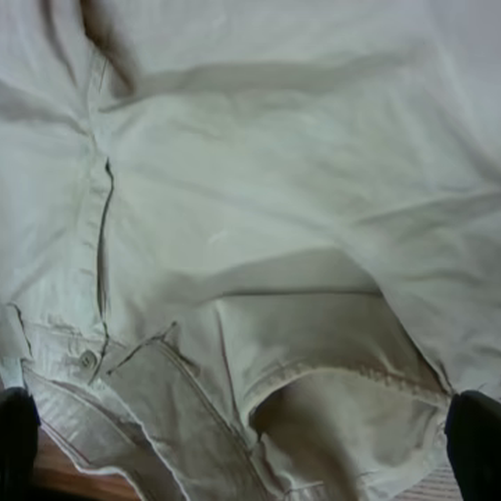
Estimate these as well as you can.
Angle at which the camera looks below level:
62°
